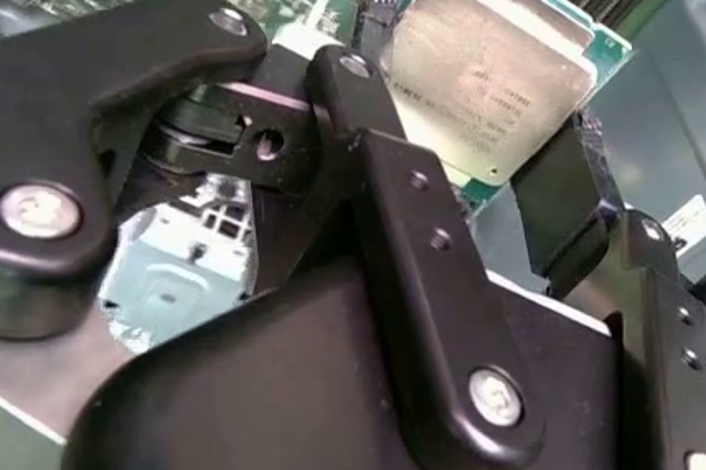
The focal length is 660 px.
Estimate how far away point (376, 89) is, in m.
0.113
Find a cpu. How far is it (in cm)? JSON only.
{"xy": [489, 73], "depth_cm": 14.3}
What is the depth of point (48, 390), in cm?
6.2
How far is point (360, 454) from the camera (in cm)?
6.3
